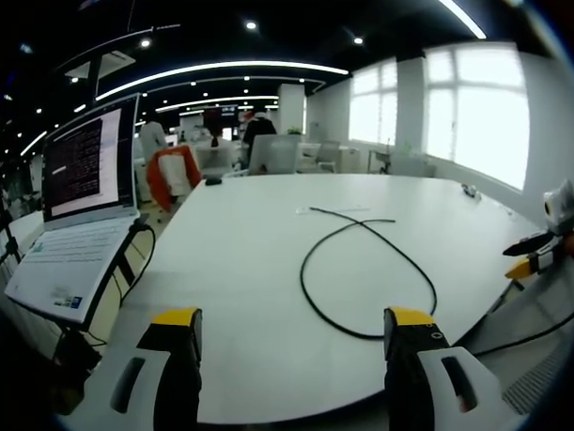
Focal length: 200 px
[request] How far back from the lens is point (294, 93)?
[reply] 5.0 metres, roughly.
[request] Depth estimate for point (380, 228), please.
[reply] Its depth is about 0.6 metres.
[request] depth from camera for point (325, 146)
[reply] Estimated at 3.0 metres.
[request] Report the depth value at point (259, 321).
[reply] Roughly 0.3 metres from the viewpoint.
[request] Tell me how much more distant point (198, 111) is than point (162, 195).
[reply] Looks like 3.0 metres.
[request] Need depth of point (449, 156) from the camera.
[reply] 1.9 metres.
[request] Point (294, 93) and point (325, 146): distance?
[reply] It's about 3.2 metres.
